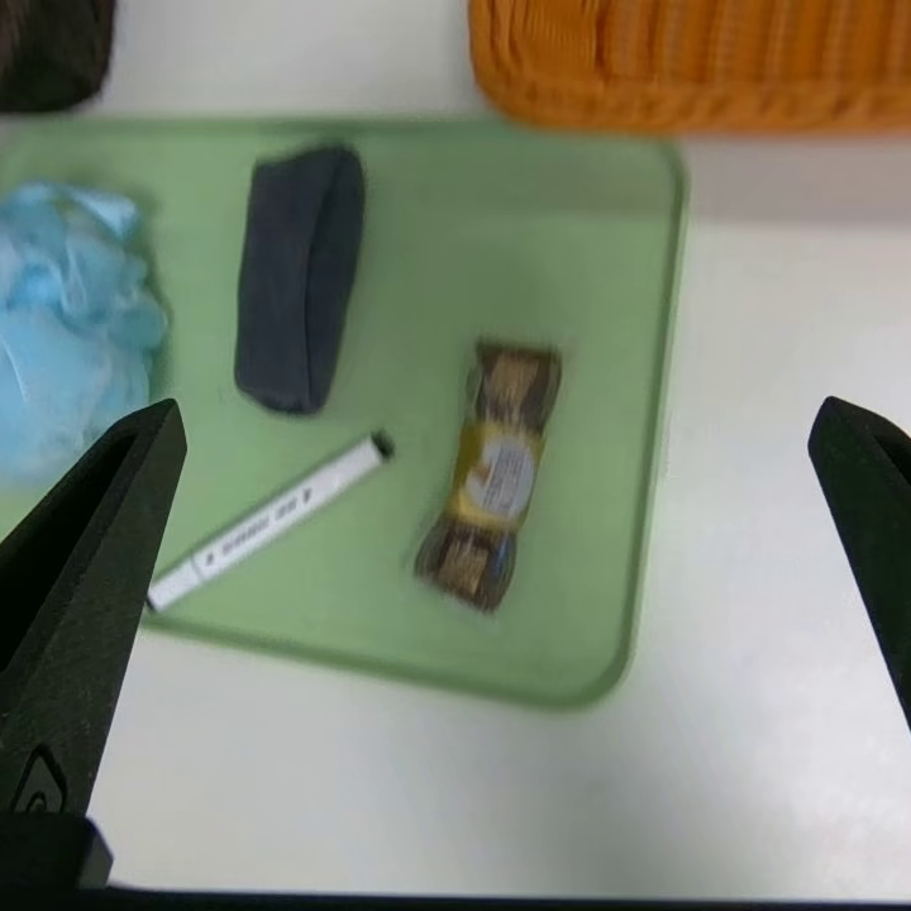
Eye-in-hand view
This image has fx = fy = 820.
The breadth of the dark grey cloth at (308, 187) is about 52 mm.
The span of the dark grey cloth at (308, 187) along its longest direction is 121 mm.
